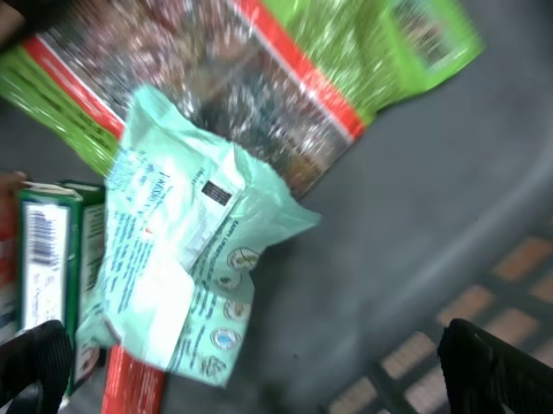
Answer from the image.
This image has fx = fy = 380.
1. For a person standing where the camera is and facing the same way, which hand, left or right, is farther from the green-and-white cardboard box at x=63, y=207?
right
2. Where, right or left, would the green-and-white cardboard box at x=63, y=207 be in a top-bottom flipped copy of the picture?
left
